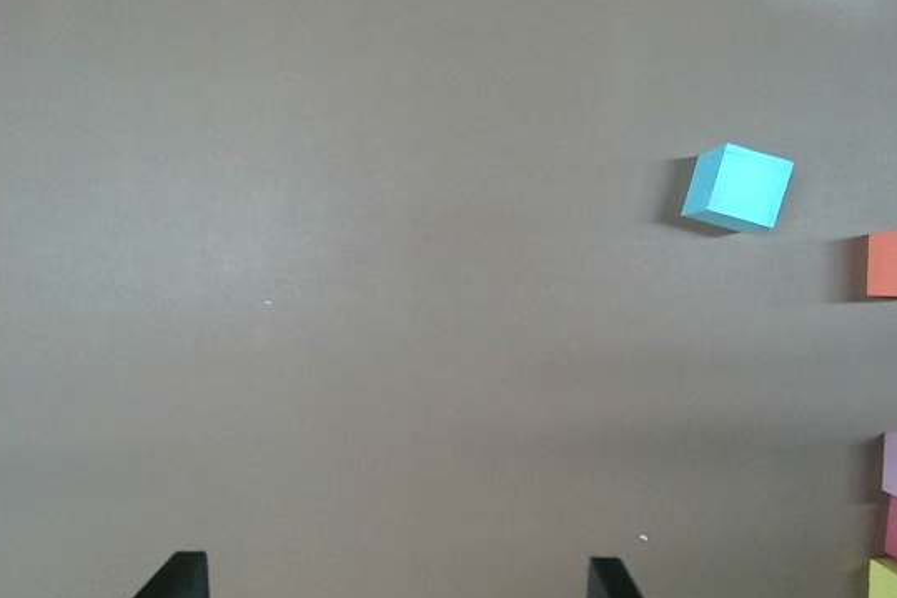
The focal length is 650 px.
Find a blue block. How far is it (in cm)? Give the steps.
Pixel: (739, 184)
Edge pixels: (692, 175), (780, 201)
Apparent span = √((780 - 692)² + (201 - 175)²) = 92 px
Real span ≈ 8.0 cm
Depth = focal length · real span / apparent span = 650 · 8.0 / 92 = 56.5 cm
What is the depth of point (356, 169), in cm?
61.0
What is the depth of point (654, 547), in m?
0.644
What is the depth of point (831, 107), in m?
0.606
